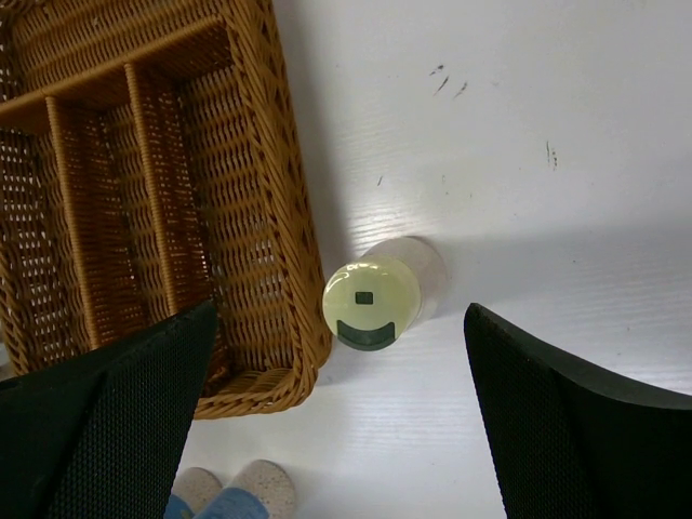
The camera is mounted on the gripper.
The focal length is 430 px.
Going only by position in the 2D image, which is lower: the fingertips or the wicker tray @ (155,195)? In the 2D image, the fingertips appear lower than the wicker tray @ (155,195).
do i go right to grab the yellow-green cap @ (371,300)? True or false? true
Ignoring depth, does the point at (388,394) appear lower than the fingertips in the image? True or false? True.
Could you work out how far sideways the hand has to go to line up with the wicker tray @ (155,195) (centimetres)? Roughly 14.2 cm left for the wicker tray @ (155,195).
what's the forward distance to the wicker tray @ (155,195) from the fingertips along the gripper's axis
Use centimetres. 15.1 cm in the pointing direction.
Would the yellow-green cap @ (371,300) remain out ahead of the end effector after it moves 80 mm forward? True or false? false
